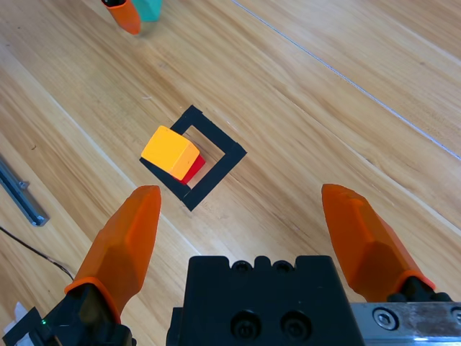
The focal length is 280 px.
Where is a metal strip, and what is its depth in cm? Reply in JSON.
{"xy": [20, 196], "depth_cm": 37.8}
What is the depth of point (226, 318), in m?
0.066
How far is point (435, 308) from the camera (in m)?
0.075
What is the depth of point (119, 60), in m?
0.414
